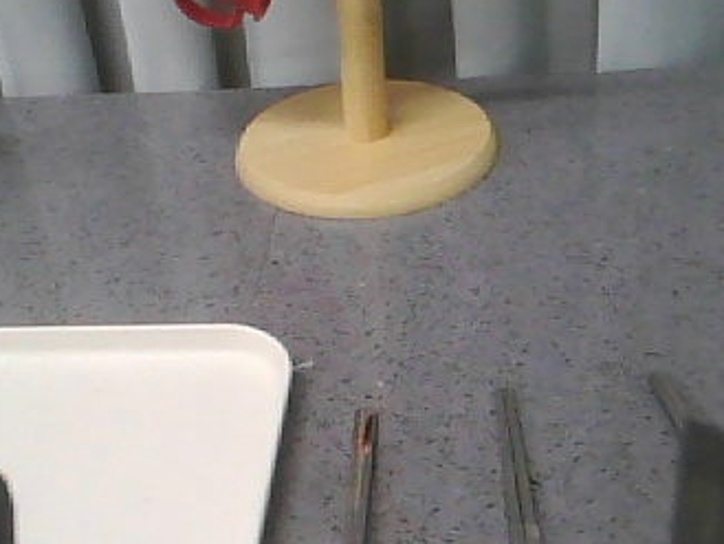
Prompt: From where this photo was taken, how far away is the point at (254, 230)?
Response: 55.9cm.

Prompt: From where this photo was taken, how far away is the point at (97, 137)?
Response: 65.8cm.

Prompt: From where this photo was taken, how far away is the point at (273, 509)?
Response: 40.0cm.

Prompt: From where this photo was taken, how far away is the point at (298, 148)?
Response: 60.4cm.

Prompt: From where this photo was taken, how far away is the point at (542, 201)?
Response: 56.2cm.

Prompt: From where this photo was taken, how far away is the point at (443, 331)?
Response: 47.8cm.

